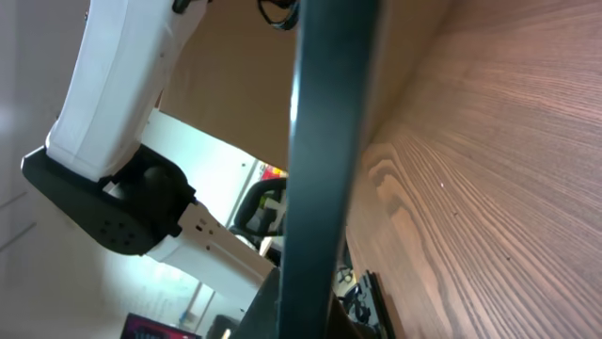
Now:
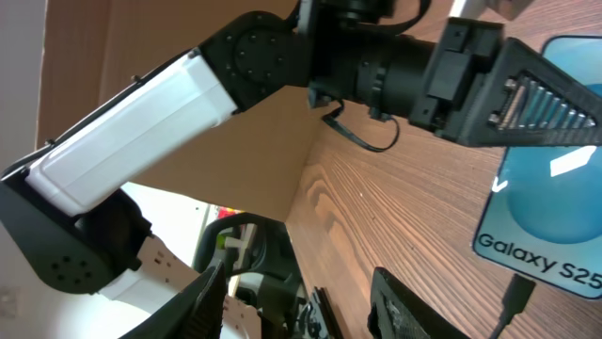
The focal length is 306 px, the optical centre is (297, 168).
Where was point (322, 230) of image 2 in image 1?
[382, 212]
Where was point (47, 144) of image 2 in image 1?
moved
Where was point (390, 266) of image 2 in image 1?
[472, 271]
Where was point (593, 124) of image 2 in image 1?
out of view
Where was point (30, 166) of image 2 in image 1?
moved
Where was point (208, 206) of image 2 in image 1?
[254, 164]
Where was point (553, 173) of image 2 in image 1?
out of view
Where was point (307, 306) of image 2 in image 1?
[354, 287]
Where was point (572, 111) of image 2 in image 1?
out of view
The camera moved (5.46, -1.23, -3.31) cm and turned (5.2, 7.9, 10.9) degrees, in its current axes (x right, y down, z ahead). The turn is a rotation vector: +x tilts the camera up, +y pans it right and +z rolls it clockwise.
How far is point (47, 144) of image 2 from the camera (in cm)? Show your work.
In image 1: it moved, so can't triangulate
Depth by eye: about 25.9 cm
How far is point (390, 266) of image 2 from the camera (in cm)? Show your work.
In image 1: (472, 271)
Lens distortion: small
With the camera's turn undone = (472, 271) rotated by (-5.2, -7.9, -10.9) degrees = (442, 264)
Shift in x = 442 - 390 = 52 px
Pixels from centre = 442 - 297 = 145 px
Depth = (focal length * move right - pixels from centre * move ahead) / shift = (306 * 5.46 - 145 * (-3.31)) / 52 = (1670.76 - (-479.95)) / 52 = 2150.71 / 52 = 41.4 cm
